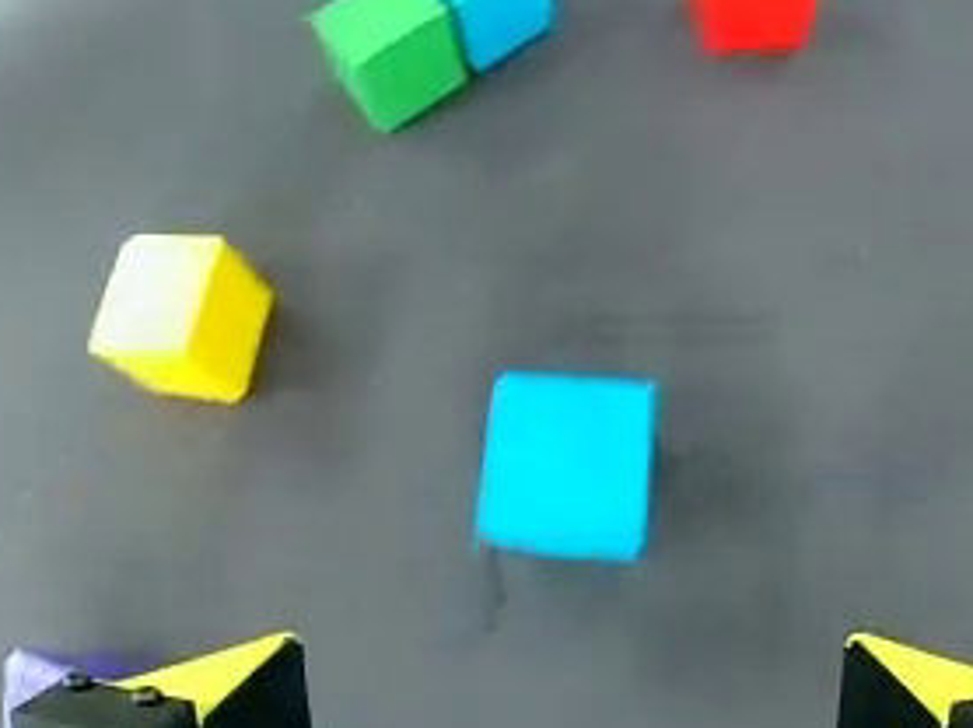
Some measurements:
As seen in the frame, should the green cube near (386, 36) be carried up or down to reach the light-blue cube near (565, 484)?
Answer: down
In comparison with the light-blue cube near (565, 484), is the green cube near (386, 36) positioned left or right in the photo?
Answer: left
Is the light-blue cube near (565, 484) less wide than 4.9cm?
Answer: yes
